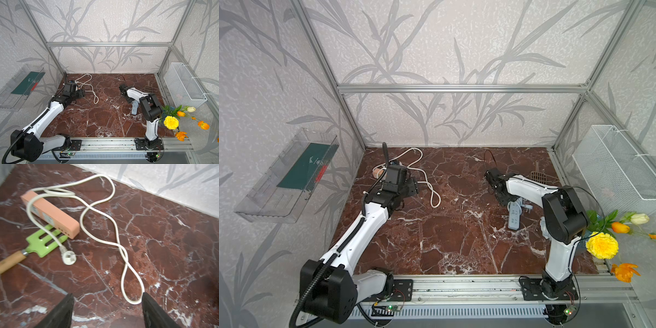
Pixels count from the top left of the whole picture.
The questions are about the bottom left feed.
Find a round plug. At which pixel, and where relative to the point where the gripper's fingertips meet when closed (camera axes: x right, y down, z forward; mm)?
(69,257), offset (-101, -22, 136)

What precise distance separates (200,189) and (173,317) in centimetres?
50.8

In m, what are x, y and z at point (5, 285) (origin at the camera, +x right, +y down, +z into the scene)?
(-0.244, 0.086, 0.210)

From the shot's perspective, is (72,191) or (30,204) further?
(72,191)

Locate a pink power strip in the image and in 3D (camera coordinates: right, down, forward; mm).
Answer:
[50, 212], at (-153, -82, 235)

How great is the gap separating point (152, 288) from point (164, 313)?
26.5 centimetres

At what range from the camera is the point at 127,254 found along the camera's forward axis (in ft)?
1.004

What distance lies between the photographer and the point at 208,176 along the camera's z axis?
1.230 feet

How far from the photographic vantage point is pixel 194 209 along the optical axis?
47.2 cm

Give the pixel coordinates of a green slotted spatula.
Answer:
(43,244)

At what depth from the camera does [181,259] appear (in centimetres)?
36.1

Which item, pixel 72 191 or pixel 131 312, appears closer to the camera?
pixel 131 312

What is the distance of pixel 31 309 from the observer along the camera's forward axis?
0.689 ft

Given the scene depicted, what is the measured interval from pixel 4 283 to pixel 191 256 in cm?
60.4

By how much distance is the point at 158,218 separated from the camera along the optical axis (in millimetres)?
394

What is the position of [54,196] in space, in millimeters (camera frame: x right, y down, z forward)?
(-186, -156, 306)

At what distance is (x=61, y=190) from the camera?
313 millimetres

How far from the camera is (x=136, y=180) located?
1.370 ft

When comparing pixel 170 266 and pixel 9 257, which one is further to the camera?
pixel 170 266

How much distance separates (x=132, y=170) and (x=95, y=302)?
482 millimetres
